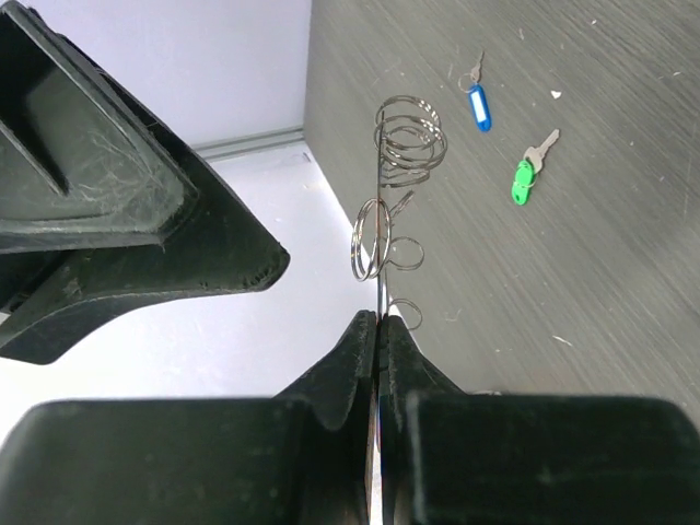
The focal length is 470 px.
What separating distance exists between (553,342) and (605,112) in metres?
0.24

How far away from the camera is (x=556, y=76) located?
0.38m

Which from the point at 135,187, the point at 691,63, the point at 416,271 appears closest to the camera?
the point at 135,187

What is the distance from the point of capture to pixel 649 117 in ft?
1.05

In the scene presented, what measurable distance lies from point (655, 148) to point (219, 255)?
32.4cm

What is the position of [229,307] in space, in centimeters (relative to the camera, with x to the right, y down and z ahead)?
(-20.9, 8.0, 84.4)

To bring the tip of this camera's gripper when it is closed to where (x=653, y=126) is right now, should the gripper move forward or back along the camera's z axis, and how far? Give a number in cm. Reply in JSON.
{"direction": "forward", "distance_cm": 17.0}

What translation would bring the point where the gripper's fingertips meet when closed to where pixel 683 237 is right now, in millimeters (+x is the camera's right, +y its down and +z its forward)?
(232, -37, 173)

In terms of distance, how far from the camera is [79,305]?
164 millimetres

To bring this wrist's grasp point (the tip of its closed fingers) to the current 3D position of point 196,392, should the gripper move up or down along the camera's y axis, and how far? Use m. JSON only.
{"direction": "down", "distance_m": 0.186}

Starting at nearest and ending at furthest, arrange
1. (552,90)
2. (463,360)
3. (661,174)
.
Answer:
1. (661,174)
2. (552,90)
3. (463,360)

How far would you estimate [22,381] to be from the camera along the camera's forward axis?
746mm

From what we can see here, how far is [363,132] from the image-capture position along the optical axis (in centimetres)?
75.9

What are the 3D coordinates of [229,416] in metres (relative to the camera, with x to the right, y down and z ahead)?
(-0.009, 0.011, 0.035)

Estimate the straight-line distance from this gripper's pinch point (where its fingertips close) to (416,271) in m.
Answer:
0.59

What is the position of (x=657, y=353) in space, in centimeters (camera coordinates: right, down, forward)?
(25.4, 7.5, 36.9)

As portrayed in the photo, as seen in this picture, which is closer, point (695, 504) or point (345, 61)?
point (695, 504)

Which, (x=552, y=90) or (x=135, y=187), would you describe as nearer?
(x=135, y=187)

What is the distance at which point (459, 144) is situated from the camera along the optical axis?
536mm

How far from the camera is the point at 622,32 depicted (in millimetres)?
320

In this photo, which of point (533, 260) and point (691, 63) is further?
point (533, 260)

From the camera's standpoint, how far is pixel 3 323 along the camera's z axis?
0.580 ft

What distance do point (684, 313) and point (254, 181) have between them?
2.721 feet

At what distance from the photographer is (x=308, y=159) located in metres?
1.05

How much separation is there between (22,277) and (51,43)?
0.09 m

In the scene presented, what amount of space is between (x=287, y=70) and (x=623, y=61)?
71.4cm

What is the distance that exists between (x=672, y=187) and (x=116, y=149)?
0.35 m
